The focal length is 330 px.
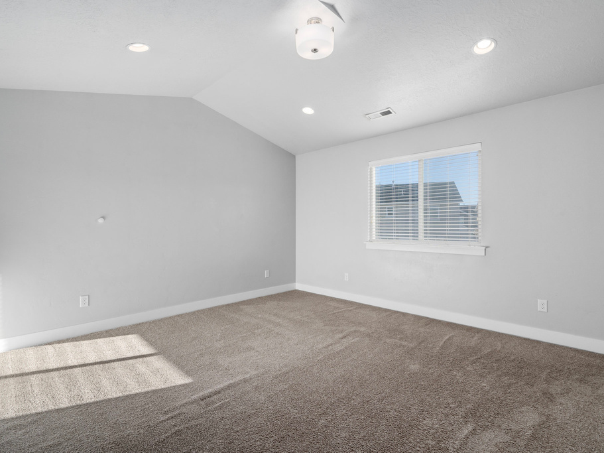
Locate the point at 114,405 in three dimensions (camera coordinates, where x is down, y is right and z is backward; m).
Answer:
(1.19, -1.25, -2.20)

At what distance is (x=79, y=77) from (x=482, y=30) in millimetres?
3667

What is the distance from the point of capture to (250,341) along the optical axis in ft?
11.1

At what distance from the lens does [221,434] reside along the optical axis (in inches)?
73.9

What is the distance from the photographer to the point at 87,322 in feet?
12.0

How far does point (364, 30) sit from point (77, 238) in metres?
3.56

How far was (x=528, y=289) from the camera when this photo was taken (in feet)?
11.1

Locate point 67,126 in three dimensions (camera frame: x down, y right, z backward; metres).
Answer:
(-1.08, -2.51, -3.56)

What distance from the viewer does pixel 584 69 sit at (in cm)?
278

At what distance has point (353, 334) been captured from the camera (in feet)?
11.6

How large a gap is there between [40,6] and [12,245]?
7.35 feet

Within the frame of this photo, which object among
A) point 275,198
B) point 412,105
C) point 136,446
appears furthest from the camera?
point 275,198

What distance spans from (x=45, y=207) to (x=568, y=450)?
4.61 metres

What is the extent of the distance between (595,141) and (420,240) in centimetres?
201

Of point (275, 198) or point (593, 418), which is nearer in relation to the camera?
point (593, 418)

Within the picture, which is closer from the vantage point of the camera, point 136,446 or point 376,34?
point 136,446

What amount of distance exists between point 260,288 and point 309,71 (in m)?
3.38

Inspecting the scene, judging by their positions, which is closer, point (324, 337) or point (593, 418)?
point (593, 418)

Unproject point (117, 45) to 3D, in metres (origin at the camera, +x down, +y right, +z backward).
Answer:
(-1.50, -1.52, -2.73)

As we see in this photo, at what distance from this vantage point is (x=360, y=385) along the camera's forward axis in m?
2.44

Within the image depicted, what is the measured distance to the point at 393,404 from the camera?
2152 millimetres

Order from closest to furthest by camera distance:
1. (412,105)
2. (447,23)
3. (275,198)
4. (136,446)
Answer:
(136,446), (447,23), (412,105), (275,198)

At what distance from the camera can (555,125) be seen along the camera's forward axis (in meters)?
3.21
